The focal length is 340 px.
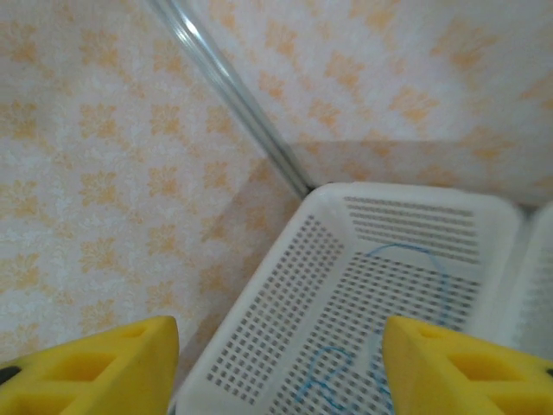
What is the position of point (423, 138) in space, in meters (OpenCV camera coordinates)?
(0.186, -0.085, 0.434)

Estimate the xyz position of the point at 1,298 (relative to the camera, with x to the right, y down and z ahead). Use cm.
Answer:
(-34.8, 11.7, 41.9)

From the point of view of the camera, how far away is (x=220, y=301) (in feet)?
2.082

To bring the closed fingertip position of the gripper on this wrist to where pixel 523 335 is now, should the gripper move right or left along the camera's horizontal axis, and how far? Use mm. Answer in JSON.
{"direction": "right", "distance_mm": 187}

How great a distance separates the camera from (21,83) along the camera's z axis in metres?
0.402

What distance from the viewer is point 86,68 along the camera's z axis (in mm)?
443

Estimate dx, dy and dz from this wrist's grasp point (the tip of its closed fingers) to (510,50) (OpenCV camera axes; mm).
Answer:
(202, -171, 201)

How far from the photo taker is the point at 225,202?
0.612 metres

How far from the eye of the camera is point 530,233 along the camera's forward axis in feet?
0.947

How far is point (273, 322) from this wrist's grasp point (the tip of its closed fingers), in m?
0.370

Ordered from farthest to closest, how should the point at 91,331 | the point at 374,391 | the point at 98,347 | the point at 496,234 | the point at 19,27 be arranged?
the point at 91,331
the point at 19,27
the point at 374,391
the point at 496,234
the point at 98,347

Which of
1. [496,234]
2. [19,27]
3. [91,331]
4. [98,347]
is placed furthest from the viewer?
[91,331]

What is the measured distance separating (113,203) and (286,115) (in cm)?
30.5

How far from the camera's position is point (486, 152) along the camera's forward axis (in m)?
0.393

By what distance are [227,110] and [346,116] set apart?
21.4 centimetres

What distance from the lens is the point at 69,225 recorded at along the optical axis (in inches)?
17.94

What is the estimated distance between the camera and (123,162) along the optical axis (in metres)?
0.490

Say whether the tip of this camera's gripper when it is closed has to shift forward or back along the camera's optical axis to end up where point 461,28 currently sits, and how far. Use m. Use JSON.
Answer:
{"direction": "forward", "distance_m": 0.210}

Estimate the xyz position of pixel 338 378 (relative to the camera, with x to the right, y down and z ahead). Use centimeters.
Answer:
(6.9, 20.4, 39.6)

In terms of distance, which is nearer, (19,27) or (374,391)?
(374,391)

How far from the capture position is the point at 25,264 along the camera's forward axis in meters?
0.430

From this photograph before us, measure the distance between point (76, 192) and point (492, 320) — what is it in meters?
0.495

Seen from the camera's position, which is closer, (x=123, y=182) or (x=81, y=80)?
(x=81, y=80)

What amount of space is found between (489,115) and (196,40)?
415 mm

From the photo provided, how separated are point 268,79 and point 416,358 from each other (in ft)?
1.666

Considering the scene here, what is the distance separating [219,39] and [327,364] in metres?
0.485

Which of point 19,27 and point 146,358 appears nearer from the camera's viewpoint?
point 146,358
